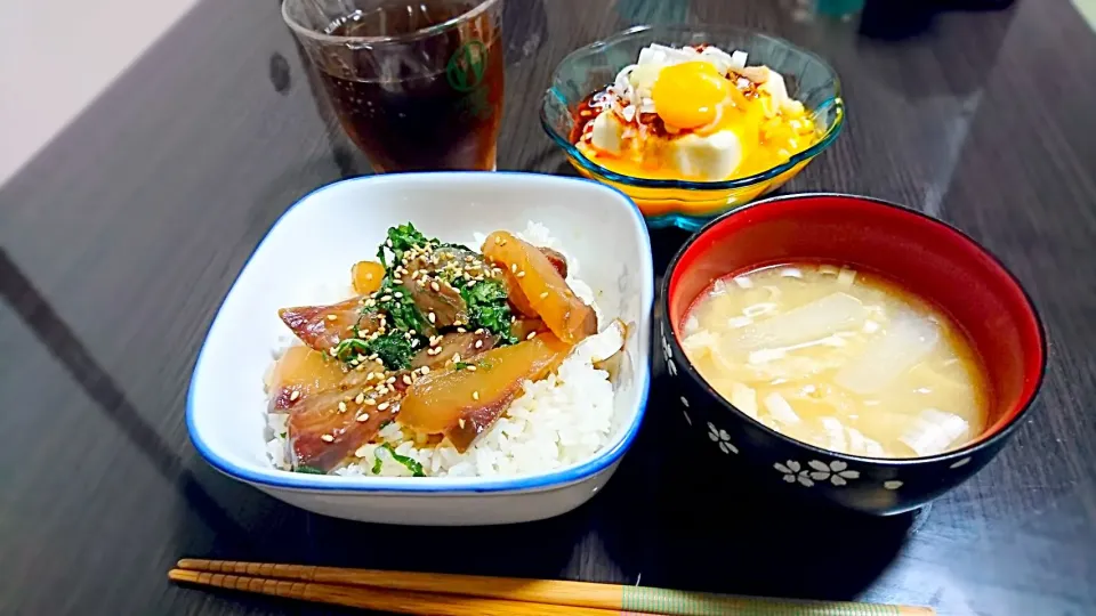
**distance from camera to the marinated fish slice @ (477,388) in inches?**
Roughly 11.9 inches from the viewpoint.

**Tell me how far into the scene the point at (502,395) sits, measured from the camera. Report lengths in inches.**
Roughly 11.9 inches from the viewpoint.

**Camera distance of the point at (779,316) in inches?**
I'd estimate 12.4 inches.

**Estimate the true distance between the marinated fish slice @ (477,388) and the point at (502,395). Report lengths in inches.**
0.3 inches

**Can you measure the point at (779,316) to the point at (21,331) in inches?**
The distance is about 11.6 inches.

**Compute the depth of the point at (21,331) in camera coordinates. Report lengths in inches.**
Maybe 15.5 inches.

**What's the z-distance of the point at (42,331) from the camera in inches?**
It's roughly 15.4 inches from the lens.

